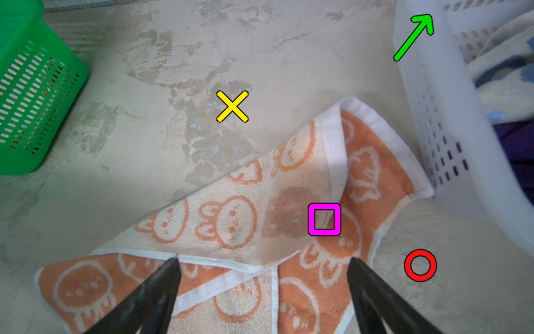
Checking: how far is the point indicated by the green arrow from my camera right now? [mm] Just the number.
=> 110
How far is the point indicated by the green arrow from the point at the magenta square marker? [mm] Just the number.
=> 153
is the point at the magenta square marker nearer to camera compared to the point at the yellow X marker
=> Yes
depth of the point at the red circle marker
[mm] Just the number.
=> 162
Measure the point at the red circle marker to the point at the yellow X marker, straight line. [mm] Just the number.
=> 253
